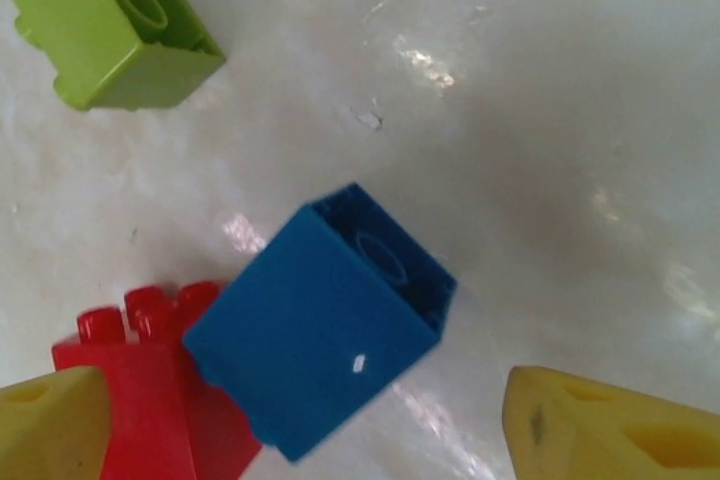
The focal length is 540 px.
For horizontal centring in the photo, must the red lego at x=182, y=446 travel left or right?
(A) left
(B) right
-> (B)
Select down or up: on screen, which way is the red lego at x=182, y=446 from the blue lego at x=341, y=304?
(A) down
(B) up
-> (A)
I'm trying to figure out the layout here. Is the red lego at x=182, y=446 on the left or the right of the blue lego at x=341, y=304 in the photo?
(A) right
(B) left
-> (B)
